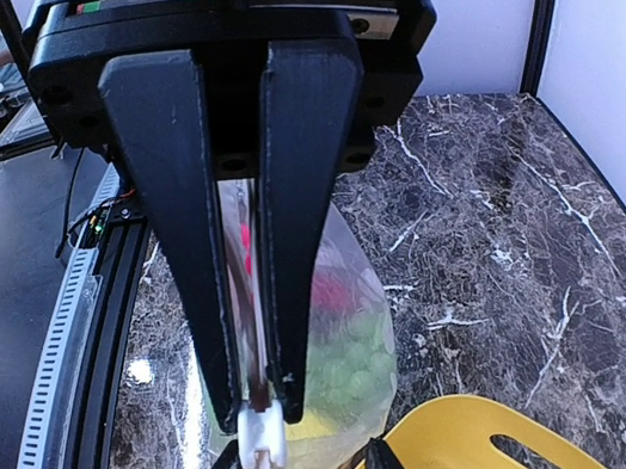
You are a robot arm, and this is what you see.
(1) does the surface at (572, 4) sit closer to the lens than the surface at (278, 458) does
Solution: no
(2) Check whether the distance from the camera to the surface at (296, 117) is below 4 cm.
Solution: no
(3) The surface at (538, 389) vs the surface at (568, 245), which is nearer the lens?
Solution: the surface at (538, 389)
